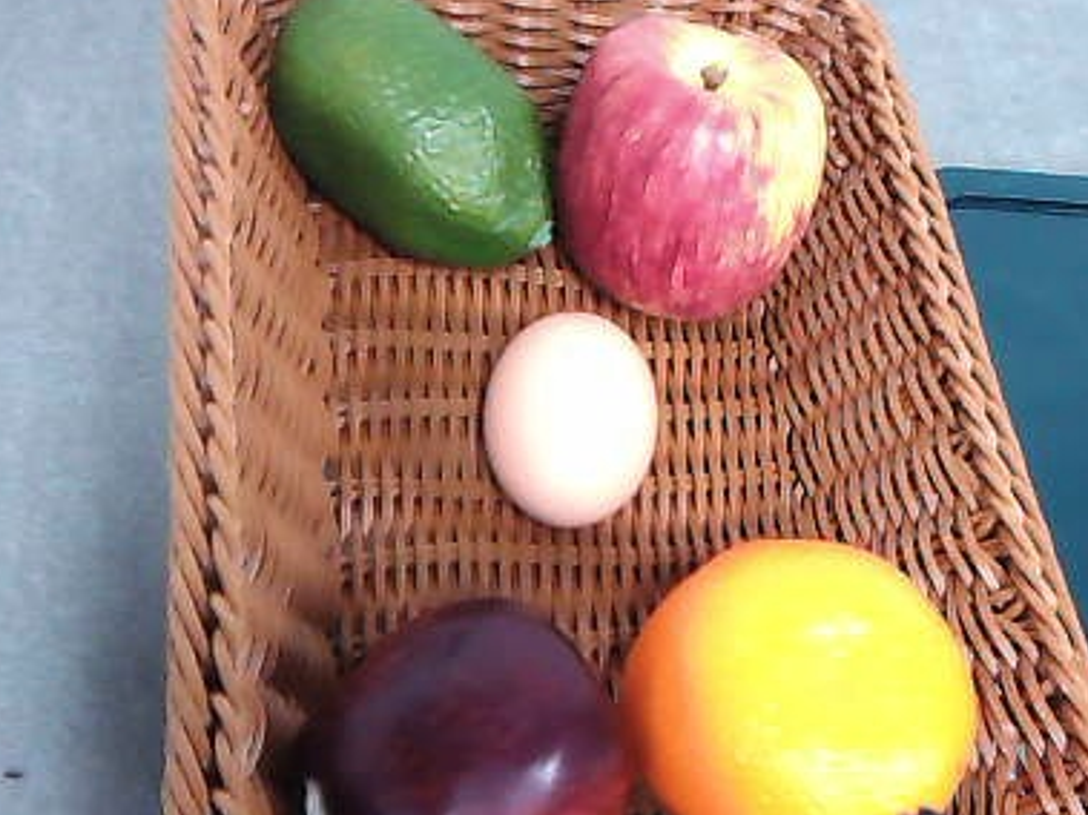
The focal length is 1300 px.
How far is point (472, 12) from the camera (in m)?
0.367
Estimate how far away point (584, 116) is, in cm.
33.3
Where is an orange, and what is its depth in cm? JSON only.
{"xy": [802, 704], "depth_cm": 26.5}
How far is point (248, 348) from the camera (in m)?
0.290
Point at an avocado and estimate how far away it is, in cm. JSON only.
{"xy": [409, 121], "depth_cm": 32.3}
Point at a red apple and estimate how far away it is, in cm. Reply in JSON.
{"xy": [687, 162], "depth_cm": 31.9}
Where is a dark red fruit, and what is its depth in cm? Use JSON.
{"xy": [477, 759], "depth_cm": 24.3}
